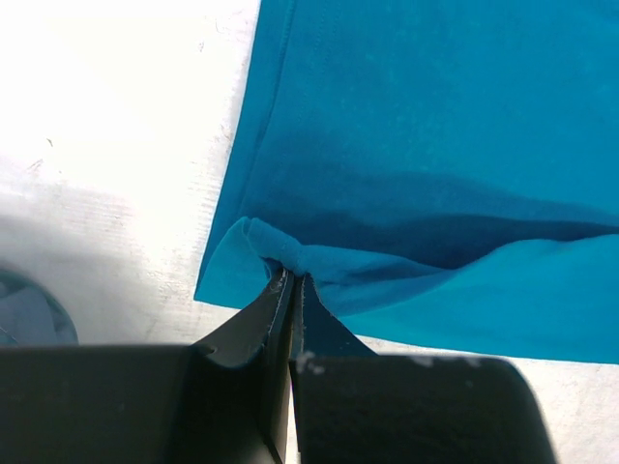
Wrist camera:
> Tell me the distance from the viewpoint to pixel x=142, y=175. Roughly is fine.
Approximately 201 mm.
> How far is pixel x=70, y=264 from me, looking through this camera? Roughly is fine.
Approximately 217 mm.
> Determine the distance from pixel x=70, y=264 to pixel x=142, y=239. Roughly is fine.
Approximately 45 mm.
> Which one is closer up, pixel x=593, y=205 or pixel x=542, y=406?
Pixel x=593, y=205.
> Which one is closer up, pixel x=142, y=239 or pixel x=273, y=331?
Pixel x=273, y=331.
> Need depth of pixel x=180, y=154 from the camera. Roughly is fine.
Approximately 199 mm.
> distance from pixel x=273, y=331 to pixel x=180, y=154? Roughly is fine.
Approximately 142 mm.
